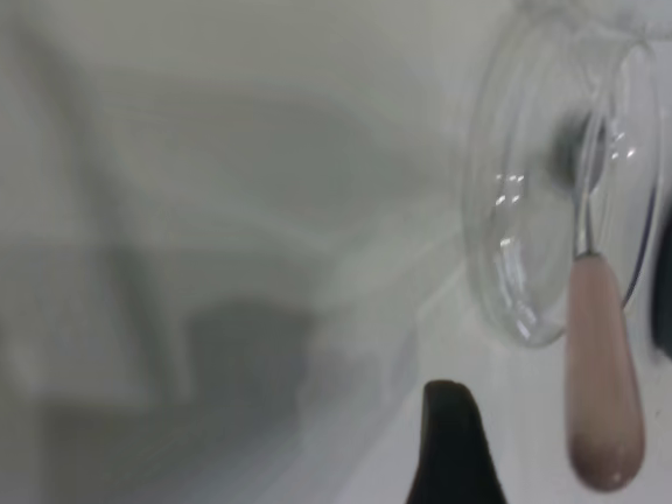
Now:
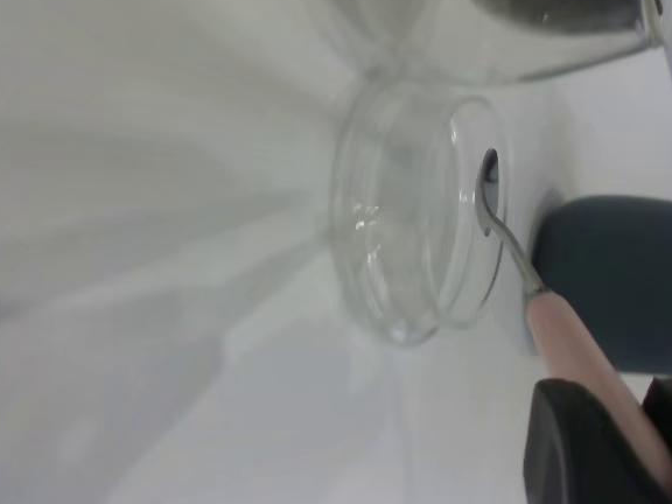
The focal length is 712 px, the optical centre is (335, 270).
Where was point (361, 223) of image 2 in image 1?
[502, 199]
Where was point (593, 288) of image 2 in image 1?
out of view
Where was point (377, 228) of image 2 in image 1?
[517, 204]
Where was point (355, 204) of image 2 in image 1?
[496, 176]
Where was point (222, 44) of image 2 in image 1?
out of view
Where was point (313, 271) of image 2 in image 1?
[450, 249]
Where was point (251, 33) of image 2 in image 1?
out of view
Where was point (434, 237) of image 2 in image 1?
[568, 221]
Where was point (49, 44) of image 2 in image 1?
out of view
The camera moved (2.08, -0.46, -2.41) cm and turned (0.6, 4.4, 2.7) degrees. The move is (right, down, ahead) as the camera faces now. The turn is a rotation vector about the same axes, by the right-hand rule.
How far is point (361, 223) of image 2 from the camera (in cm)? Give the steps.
Same point in image 1: (502, 199)
Lens distortion: small
With the camera's turn undone = (502, 199) rotated by (-0.6, -4.4, -2.7) degrees = (442, 201)
Shift in x = 442 - 361 = 81 px
Pixels from centre = 442 - 335 = 107 px
Depth = (focal length * move right - pixels from centre * move ahead) / shift = (712 * 2.08 - 107 * (-2.41)) / 81 = (1480.96 - (-257.87)) / 81 = 1738.83 / 81 = 21.5 cm
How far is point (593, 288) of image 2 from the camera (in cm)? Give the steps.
Same point in image 1: out of view, so can't triangulate
Depth by eye ~ 33.8 cm
